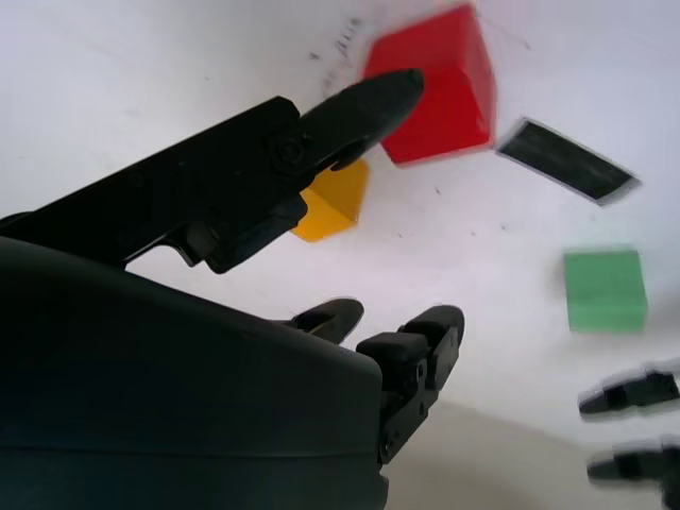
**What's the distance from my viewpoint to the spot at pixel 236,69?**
Approximately 9.5 inches.

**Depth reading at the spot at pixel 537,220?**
Close to 11.6 inches.

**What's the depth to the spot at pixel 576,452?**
38.0 inches or so.

